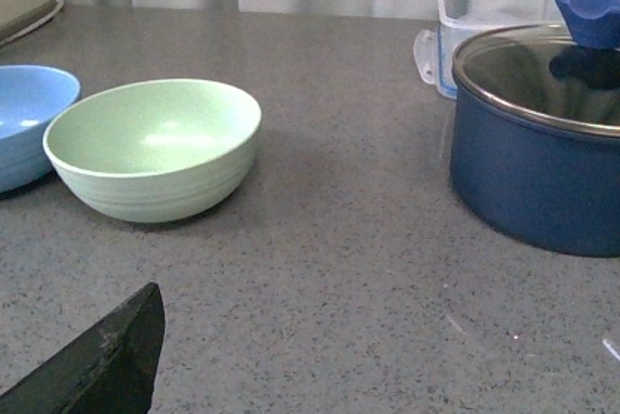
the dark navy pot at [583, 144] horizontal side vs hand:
Right
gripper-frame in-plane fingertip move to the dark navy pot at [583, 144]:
Right: 11.7 cm, down: 7.7 cm
